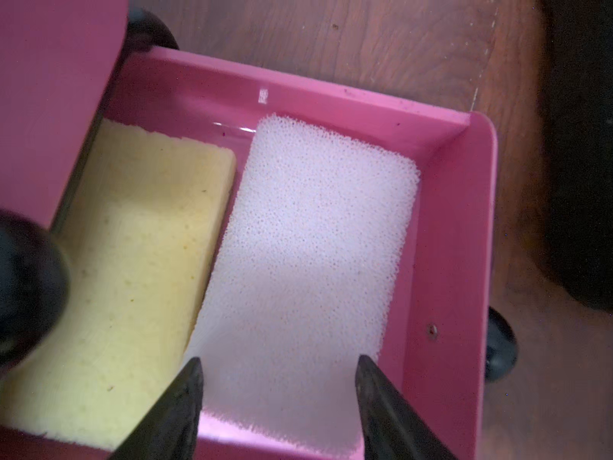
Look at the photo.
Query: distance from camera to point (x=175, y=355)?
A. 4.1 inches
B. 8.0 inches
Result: A. 4.1 inches
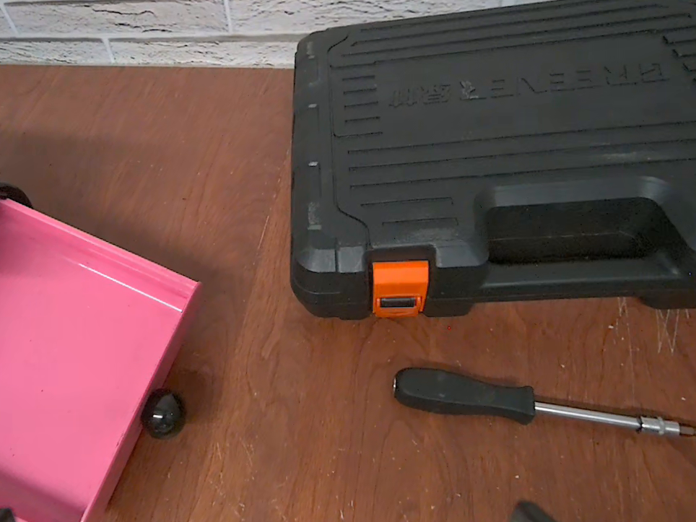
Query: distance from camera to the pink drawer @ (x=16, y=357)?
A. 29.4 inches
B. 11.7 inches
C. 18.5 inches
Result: B. 11.7 inches
